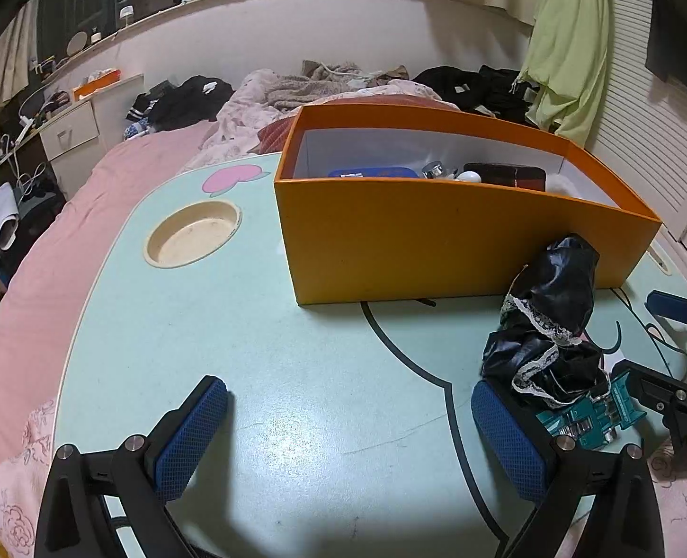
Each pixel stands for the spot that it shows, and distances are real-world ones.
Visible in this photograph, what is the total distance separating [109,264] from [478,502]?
10.69 inches

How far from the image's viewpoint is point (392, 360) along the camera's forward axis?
0.420 ft

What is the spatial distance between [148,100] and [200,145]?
60.8 cm

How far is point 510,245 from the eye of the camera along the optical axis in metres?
0.122

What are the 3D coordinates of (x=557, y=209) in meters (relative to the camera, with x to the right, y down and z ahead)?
(0.097, -0.033, 0.104)

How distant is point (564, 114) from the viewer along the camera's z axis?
646mm

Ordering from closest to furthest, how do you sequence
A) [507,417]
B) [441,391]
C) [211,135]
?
[507,417] → [441,391] → [211,135]

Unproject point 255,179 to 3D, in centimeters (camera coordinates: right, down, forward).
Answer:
(-8.1, -9.4, 25.3)

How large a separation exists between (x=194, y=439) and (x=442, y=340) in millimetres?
115

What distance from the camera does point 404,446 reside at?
0.331ft

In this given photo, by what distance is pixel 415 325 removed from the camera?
0.140m

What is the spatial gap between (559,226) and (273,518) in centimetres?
17.9

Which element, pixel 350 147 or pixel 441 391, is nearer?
pixel 441 391

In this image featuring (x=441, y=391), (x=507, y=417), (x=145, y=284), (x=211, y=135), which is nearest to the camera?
(x=507, y=417)

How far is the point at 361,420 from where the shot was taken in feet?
0.360

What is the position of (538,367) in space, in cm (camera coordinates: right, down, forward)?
(7.7, 3.4, 9.3)

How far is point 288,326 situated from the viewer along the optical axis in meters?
0.143

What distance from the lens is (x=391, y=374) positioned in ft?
0.406

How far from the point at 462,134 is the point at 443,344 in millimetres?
168

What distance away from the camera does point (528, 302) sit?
10.5 cm

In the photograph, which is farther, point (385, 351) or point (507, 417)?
point (385, 351)

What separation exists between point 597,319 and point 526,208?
0.110 m
